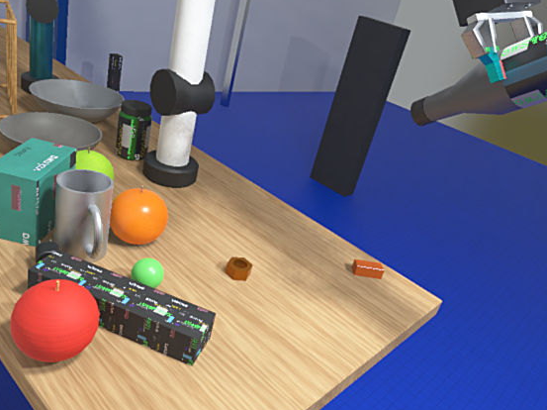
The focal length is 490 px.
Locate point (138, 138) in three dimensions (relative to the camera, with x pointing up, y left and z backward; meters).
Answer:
(0.123, 0.249, -0.900)

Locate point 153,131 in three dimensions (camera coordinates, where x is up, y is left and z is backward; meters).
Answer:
(0.164, 0.267, -1.087)

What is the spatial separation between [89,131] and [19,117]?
122mm

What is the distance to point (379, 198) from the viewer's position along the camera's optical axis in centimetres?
279.3

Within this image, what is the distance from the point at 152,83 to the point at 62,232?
33.1 cm

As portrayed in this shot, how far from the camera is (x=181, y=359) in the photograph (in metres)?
0.509

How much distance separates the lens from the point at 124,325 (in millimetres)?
514

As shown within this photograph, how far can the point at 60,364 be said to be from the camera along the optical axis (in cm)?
47.0

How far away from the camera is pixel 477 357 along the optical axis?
170.8 cm

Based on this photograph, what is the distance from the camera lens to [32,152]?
64.3 cm

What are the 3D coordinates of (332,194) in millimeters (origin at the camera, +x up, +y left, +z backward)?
(57, -325, -2681)

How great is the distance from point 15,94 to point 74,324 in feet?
2.184

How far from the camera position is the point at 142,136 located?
90.3 cm

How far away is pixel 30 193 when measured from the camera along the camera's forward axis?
58.8 centimetres

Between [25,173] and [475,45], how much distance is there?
1.682ft

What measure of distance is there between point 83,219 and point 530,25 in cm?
52.8

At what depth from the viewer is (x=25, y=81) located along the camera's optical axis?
1095 mm
